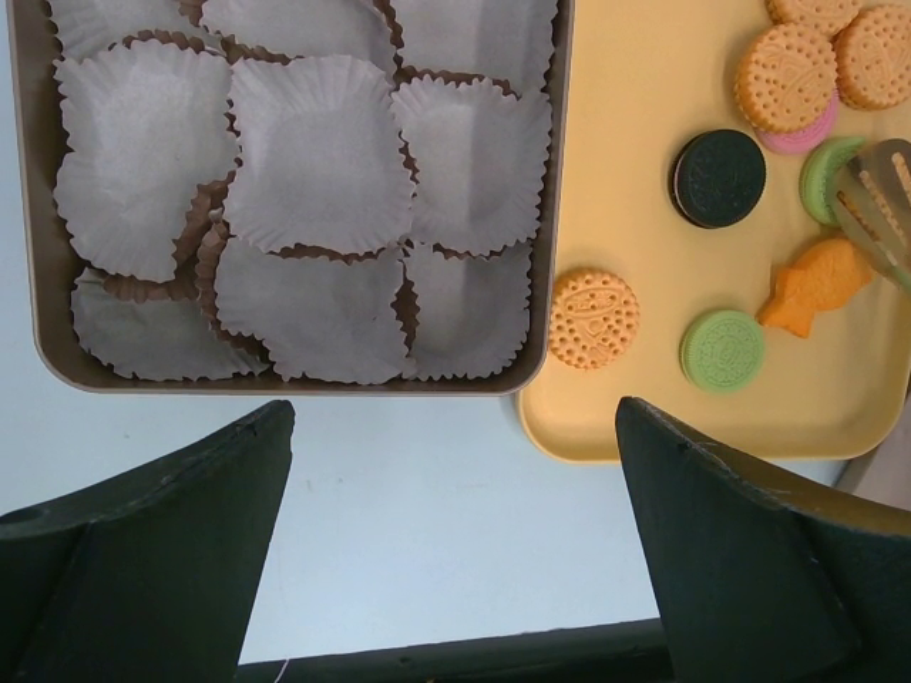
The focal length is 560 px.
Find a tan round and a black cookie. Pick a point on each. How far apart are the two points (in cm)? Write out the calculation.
Tan round: pixel (595, 306), depth ≈ 26.6 cm
Black cookie: pixel (719, 170), depth ≈ 26.3 cm
Gap in the image plane ≈ 8.8 cm
Depth gap = 26.6 - 26.3 = 0.3 cm
Straight-line distance = √(gap in the image plane² + depth gap²) = √(8.8² + 0.3²) = 8.8 cm
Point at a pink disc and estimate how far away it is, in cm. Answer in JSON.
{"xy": [783, 143], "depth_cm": 27.1}
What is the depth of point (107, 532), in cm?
7.1
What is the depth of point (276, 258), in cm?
23.1
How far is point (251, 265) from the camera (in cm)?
23.2
